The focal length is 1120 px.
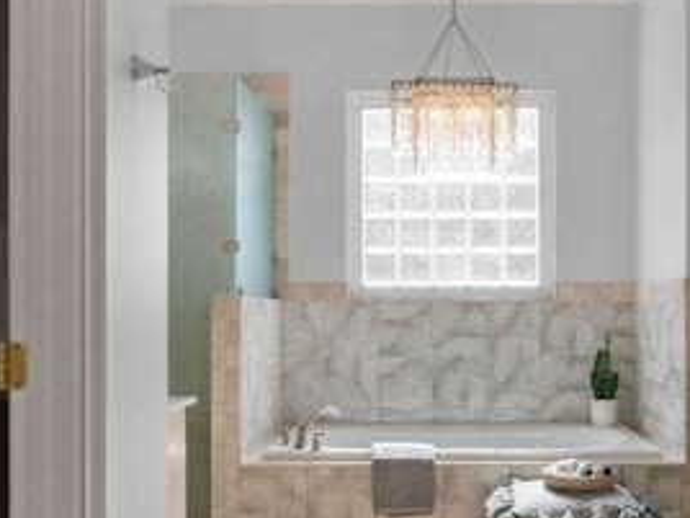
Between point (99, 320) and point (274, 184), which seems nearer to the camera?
point (99, 320)

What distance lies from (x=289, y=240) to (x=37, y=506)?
396 cm

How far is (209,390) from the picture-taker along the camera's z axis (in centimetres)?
493

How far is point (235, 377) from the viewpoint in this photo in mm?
4829

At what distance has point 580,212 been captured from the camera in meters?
5.77

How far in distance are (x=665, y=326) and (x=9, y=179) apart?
3.66 meters

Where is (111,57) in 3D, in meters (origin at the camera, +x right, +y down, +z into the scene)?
(-0.44, -0.38, 2.24)

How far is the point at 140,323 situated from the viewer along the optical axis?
2.45 metres

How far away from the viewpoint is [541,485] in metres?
4.30

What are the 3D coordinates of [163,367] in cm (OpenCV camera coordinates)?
(-43, 26, 271)

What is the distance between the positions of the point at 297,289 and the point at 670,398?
6.59 ft

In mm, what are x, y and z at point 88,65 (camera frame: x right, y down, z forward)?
(-450, -339, 2074)

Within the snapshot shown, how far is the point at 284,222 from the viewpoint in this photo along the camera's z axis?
5927mm

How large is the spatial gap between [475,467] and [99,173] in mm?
2906

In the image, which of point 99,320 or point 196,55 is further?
point 196,55

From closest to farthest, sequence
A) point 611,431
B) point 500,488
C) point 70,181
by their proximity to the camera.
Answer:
point 70,181 < point 500,488 < point 611,431

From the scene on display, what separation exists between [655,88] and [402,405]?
6.58 feet

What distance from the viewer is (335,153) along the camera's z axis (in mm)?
5929

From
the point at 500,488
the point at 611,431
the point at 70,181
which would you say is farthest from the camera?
the point at 611,431

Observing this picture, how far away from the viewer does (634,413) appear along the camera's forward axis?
5589 millimetres

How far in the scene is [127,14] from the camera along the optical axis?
2411 millimetres

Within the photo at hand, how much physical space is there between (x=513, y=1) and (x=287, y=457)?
2624 mm
